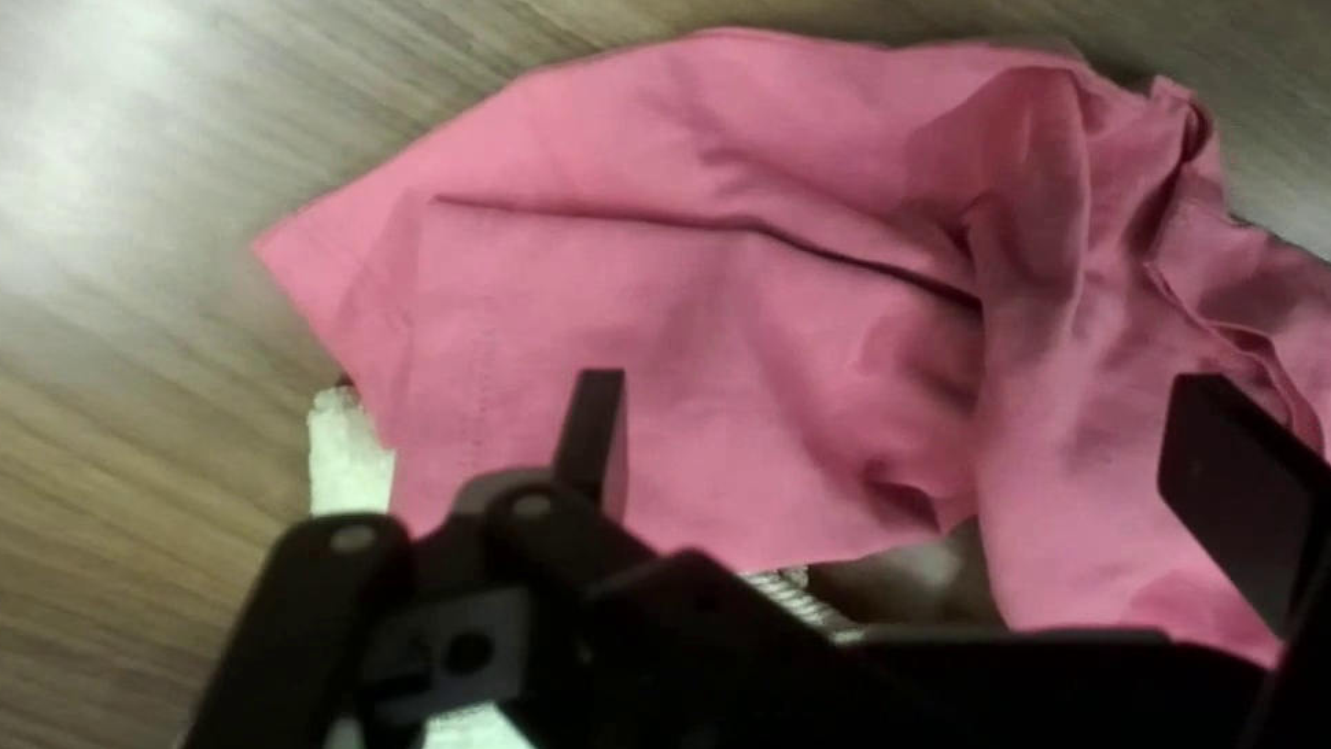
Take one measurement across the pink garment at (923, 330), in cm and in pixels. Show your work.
Physical span ≈ 12.2 cm
Edges: (888, 547), (971, 42)
Span in the image = √((971 - 888)² + (547 - 42)²) = 512 px
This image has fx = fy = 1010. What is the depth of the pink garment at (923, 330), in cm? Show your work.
Depth = focal length × physical span / span in the image = 1010 × 12.2 / 512 = 24.1 cm
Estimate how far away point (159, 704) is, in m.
0.262
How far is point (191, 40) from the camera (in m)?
0.219
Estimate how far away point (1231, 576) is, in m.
0.140
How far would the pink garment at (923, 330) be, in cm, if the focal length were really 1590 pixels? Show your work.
Depth = focal length × physical span / span in the image = 1590 × 12.2 / 512 = 37.9 cm
